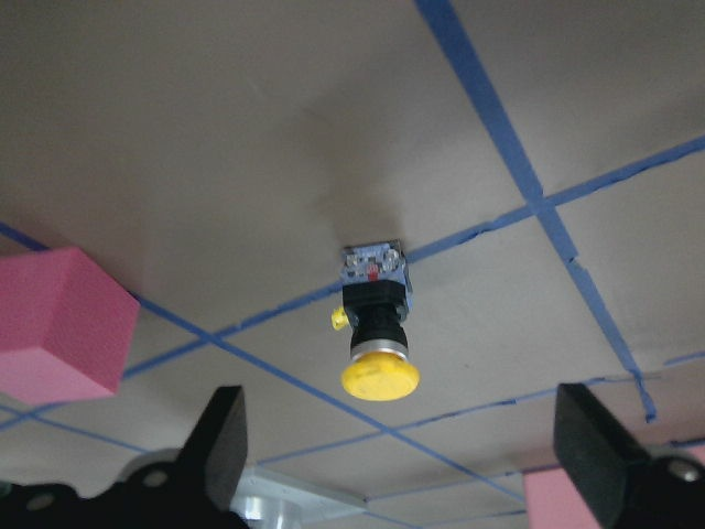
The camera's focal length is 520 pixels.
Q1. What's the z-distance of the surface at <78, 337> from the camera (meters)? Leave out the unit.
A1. 0.281

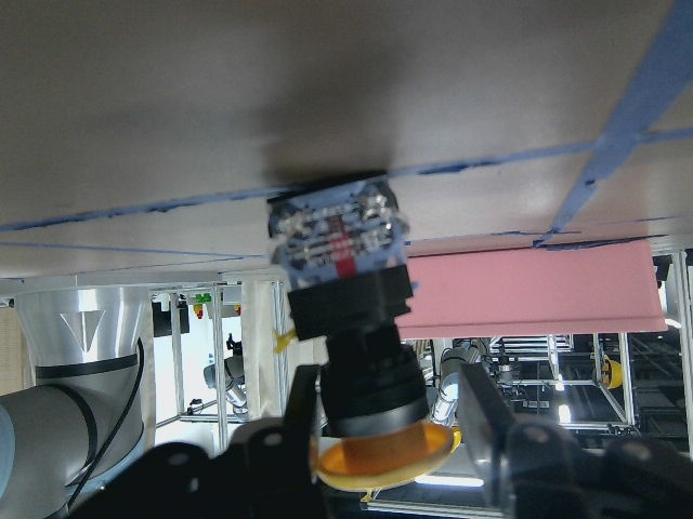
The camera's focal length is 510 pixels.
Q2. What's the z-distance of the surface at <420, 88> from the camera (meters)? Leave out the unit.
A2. 0.078

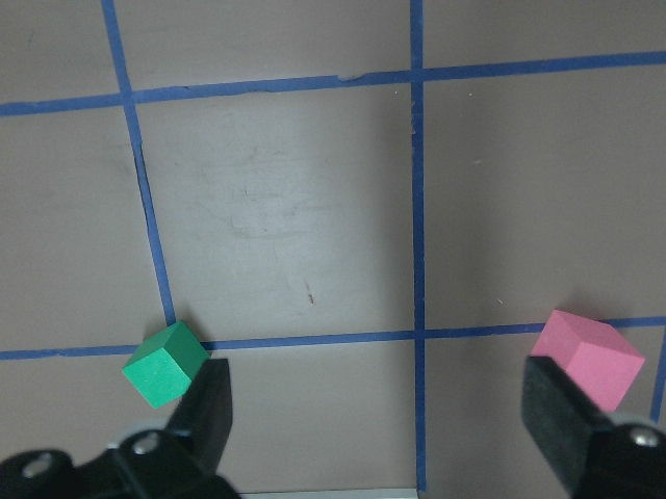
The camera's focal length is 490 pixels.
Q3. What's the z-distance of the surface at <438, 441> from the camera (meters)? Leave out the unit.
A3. 0.521

